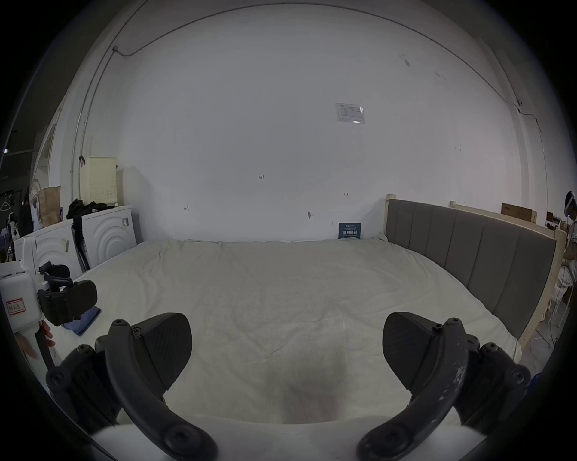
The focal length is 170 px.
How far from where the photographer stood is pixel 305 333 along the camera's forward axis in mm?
388

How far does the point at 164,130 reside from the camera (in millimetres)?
1055

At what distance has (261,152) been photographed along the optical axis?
1.117 metres

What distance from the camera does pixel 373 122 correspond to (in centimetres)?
103.5

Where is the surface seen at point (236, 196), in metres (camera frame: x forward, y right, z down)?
(1.192, -0.383, -0.253)

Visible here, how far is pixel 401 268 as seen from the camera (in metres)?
0.654

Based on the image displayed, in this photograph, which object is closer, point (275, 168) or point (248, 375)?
point (248, 375)

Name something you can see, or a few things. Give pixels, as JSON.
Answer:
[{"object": "folded blue cloth", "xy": [83, 321]}]

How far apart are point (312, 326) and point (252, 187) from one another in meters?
1.005

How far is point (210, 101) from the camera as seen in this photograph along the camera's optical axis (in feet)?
3.305

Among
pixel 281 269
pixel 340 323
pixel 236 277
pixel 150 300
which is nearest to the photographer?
pixel 340 323

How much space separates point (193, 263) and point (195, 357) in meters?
0.591

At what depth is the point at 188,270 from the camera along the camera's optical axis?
70.5 centimetres

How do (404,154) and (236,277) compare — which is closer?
(236,277)

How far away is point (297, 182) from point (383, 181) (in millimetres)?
666

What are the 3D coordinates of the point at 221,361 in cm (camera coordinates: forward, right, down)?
(29.1, -14.9, 29.3)

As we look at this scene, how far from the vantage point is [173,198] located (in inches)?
47.19

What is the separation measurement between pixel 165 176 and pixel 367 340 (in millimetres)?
1650
